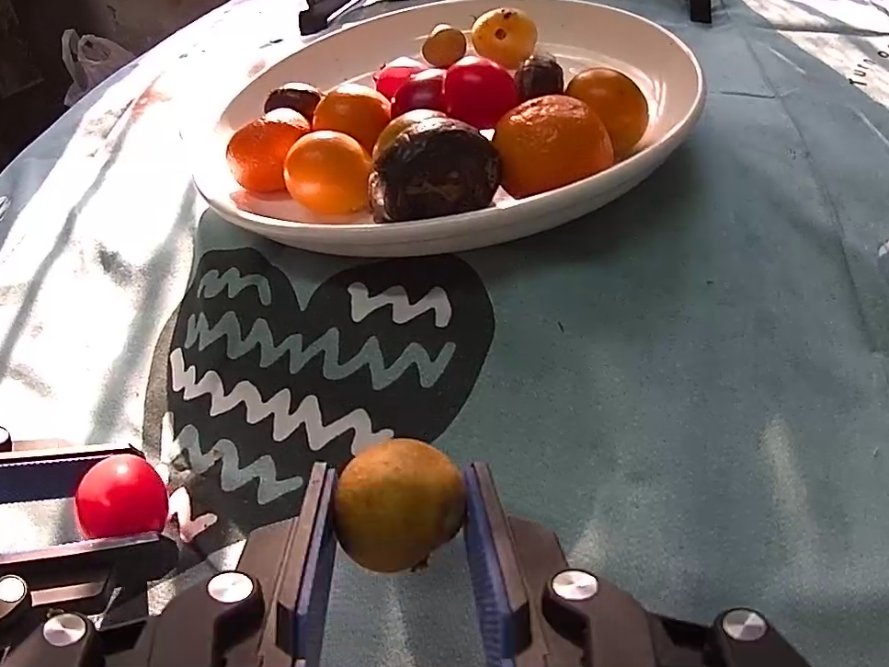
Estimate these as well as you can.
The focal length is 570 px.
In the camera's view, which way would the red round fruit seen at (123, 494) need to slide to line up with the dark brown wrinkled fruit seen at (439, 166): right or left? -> Right
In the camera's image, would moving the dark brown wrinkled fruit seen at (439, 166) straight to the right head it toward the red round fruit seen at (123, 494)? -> No
